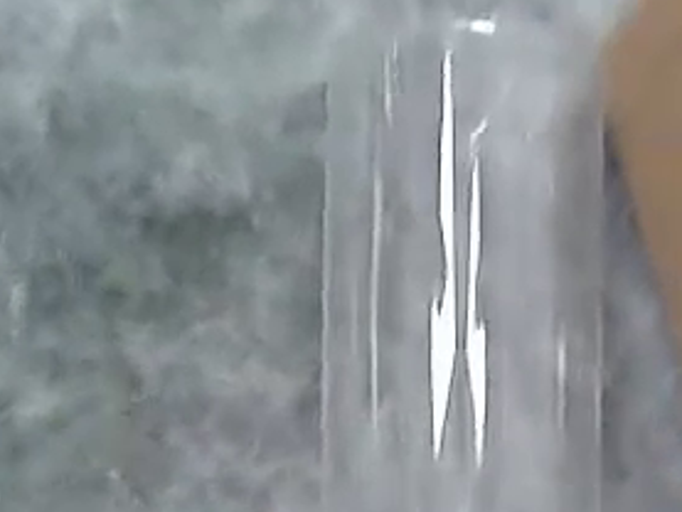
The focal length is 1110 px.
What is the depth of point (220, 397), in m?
0.194
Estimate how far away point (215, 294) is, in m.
0.197
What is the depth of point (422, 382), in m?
0.199
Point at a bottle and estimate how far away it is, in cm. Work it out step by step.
Location: (461, 272)
Opposite edges: (324, 416), (600, 418)
Apparent size = √((600 − 324)² + (418 − 416)²) = 276 px
Real size ≈ 5.1 cm
Depth = focal length × real size ÷ apparent size = 1110 × 5.1 ÷ 276 = 20.5 cm
